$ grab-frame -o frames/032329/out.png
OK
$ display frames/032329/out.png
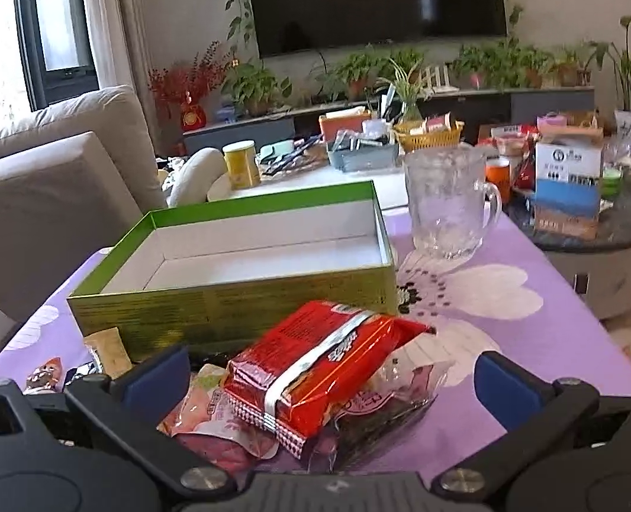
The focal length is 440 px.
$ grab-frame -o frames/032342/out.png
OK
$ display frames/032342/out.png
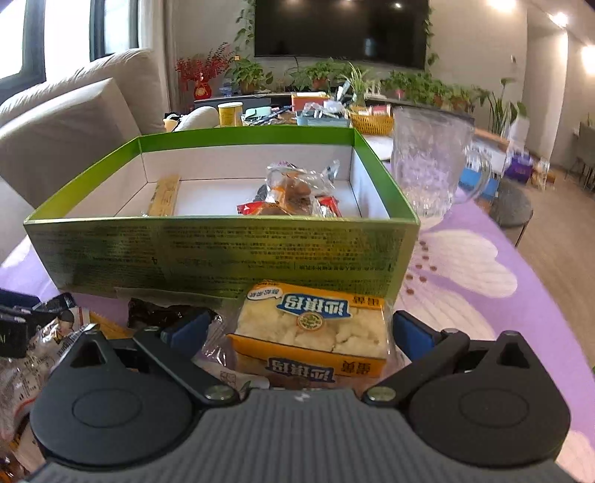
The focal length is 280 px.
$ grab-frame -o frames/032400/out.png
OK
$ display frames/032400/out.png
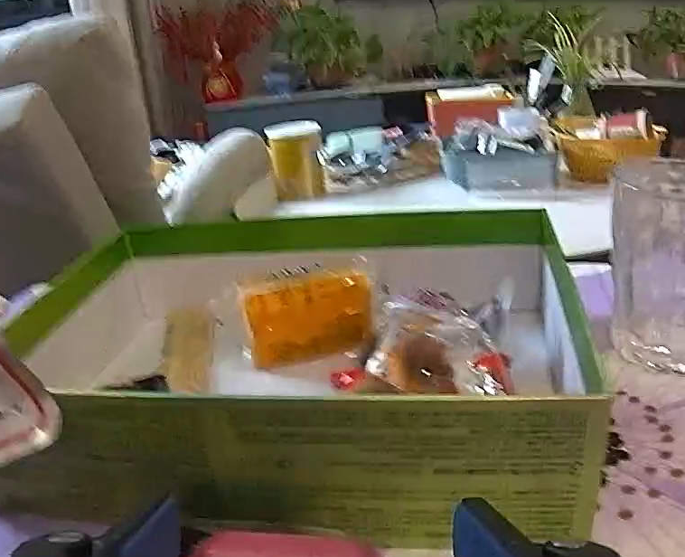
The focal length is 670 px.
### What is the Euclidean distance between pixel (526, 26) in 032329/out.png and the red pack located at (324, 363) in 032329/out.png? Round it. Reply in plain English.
approx 3.0 m

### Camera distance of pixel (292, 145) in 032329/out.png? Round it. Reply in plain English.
The camera is 1.3 m from pixel (292, 145) in 032329/out.png.

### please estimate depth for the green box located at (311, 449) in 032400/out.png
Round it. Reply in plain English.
Its depth is about 0.2 m.

